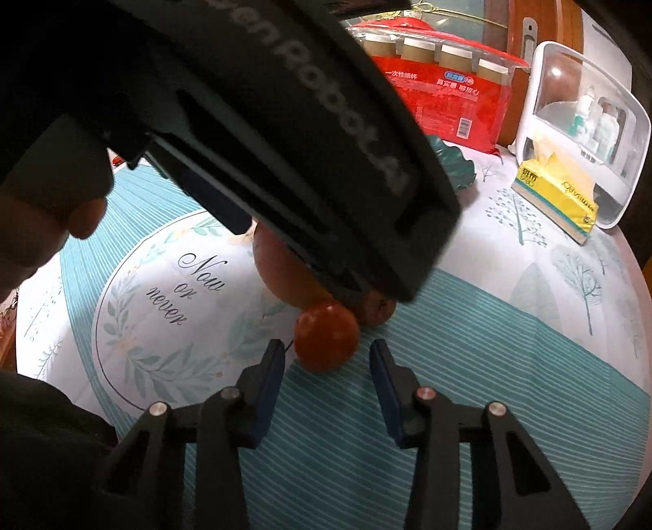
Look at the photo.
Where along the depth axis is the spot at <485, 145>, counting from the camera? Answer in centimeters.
around 34.3 centimeters
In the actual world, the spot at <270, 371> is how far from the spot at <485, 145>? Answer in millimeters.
around 497 millimeters
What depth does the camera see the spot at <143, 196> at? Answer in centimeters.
around 27.1 centimeters
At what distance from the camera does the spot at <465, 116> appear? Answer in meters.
around 0.317 meters
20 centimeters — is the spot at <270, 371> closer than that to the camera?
yes
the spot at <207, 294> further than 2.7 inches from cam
yes
